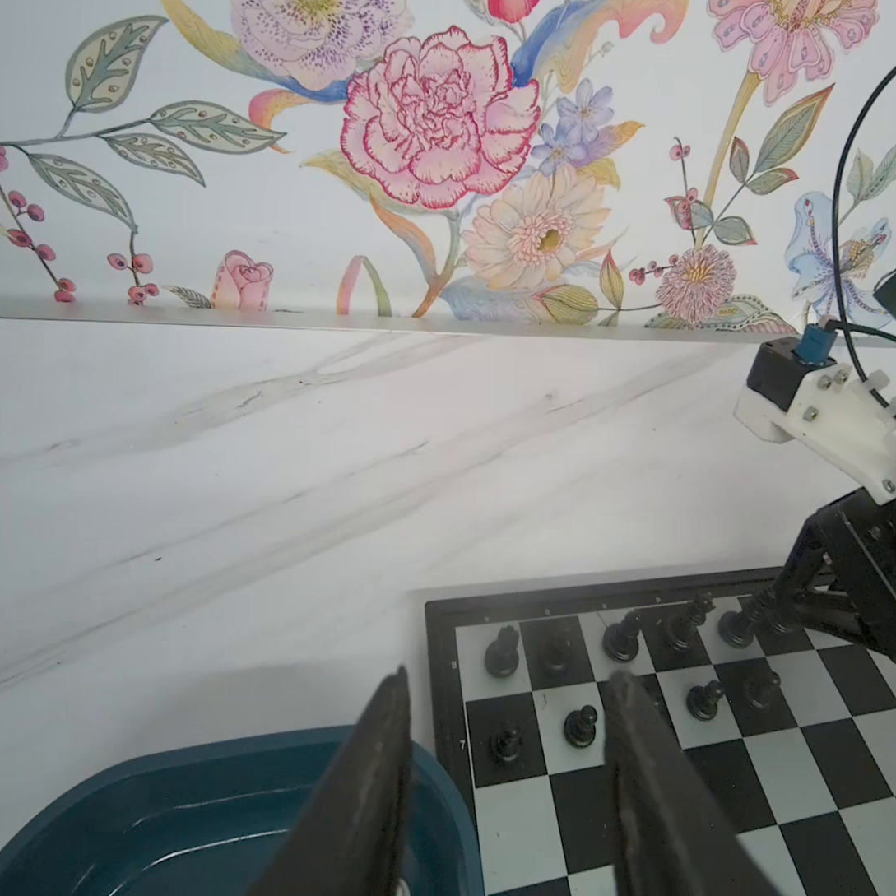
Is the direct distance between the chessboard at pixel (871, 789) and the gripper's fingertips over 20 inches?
No
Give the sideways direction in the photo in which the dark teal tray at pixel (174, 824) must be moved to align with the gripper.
Right
